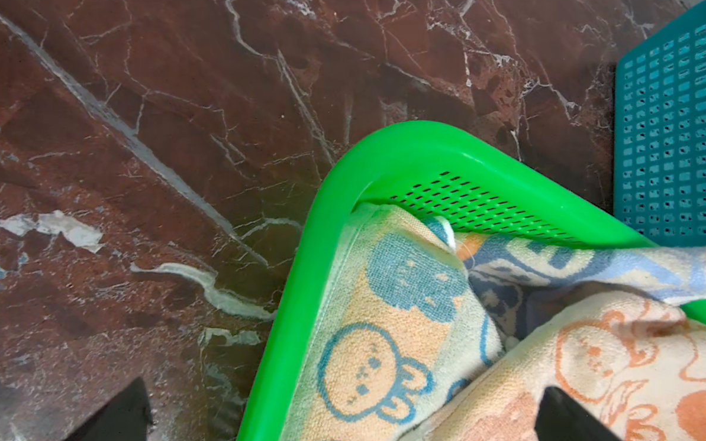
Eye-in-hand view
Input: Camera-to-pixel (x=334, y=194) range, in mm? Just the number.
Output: 178
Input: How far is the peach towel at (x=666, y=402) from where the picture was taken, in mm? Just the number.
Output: 300
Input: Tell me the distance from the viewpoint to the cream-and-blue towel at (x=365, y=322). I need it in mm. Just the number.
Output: 231
